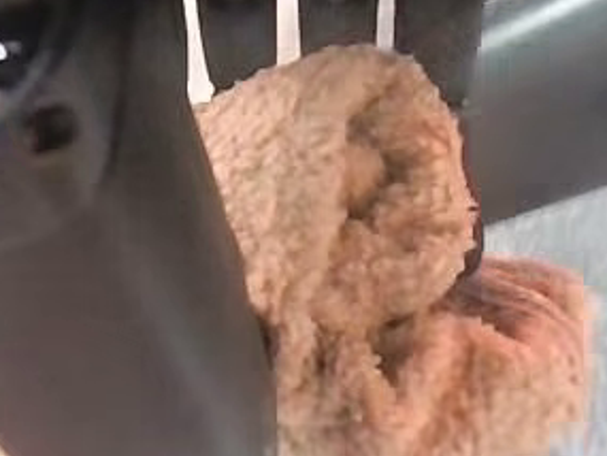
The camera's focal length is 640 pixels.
Input: Estimate how far from the lens the point at column 64, row 388 is. No need to be exact.
Output: Its depth is about 7 centimetres.
Input: What's the z-distance of the point at column 520, row 450 from the camera? No need to be exact.
Output: Depth: 9 centimetres.
Input: Distance of the point at column 482, row 376 from the lens? No need to be exact.
Output: Its depth is about 9 centimetres.
Input: Camera distance of the point at column 573, row 416? No need to be exact.
Output: Approximately 9 centimetres.
Input: Roughly how far is the point at column 452, row 337 from the point at column 520, row 450 in the actual scene? No need to be exact.
Output: Approximately 2 centimetres.
